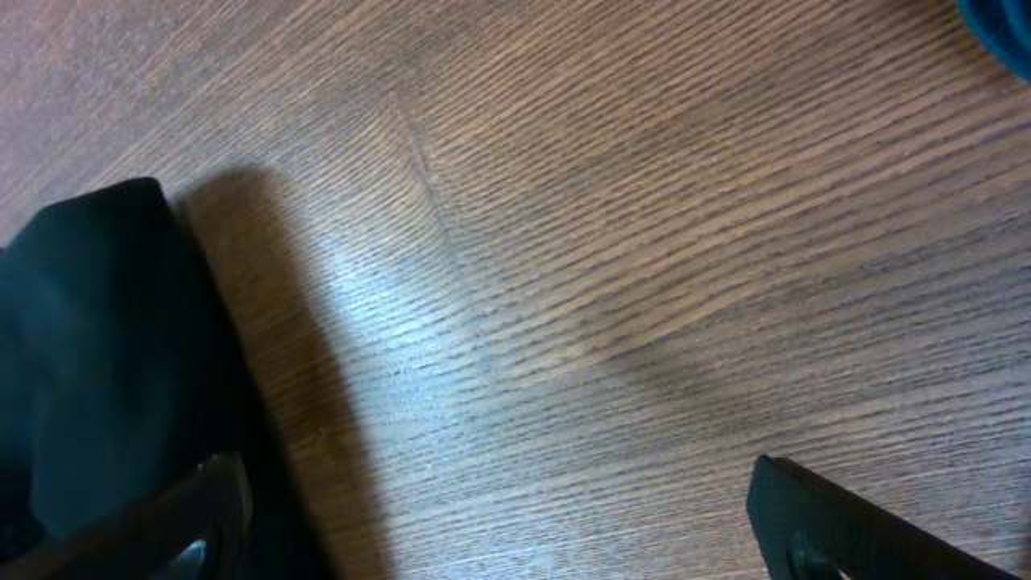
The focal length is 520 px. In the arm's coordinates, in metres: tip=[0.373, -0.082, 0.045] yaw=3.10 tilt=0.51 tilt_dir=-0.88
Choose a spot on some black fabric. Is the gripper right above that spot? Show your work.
Black fabric: at (131, 397)
Where the gripper would land: (581, 400)
Gap right in the image ≈ -0.146 m
Gap up in the image ≈ -0.007 m
Image right, in the arm's axes = (cos(yaw), sin(yaw)) = (cos(3.10), sin(3.10)) = (-0.999, 0.042)
Image up, in the arm's axes = (-sin(yaw), cos(yaw)) = (-0.042, -0.999)
Move = gap right × image right + gap up × image up = -0.146 × (-0.999, 0.042) + (-0.007) × (-0.042, -0.999) = (0.146, 0.001) m
Goal = tip + move = (0.373, -0.082) + (0.146, 0.001) = (0.519, -0.081) m
Distance to move = √(0.146² + 0.001²) = 0.146 m
Lined up (within 0.02 m)? 0.146 ≥ 0.02, so no
